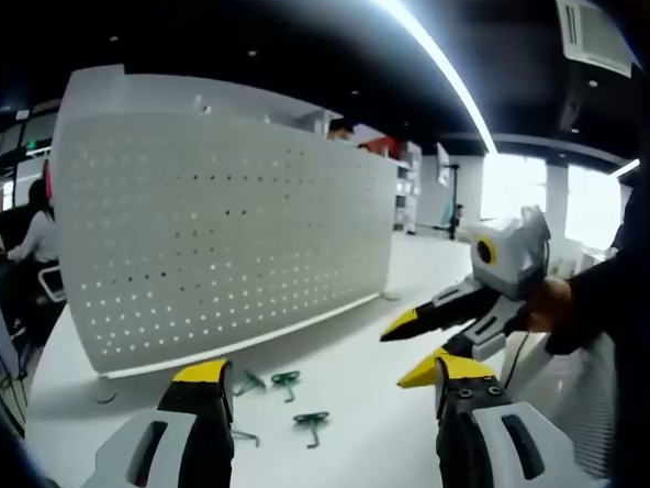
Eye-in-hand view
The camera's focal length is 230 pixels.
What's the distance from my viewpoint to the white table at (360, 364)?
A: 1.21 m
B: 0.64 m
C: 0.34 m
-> C
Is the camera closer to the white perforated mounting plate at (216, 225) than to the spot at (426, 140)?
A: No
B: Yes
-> B
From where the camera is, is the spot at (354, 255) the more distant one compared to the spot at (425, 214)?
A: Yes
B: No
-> B
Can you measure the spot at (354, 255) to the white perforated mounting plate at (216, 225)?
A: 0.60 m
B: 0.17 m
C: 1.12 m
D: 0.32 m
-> D
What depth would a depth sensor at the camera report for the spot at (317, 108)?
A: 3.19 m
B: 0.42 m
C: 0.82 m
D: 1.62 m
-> A
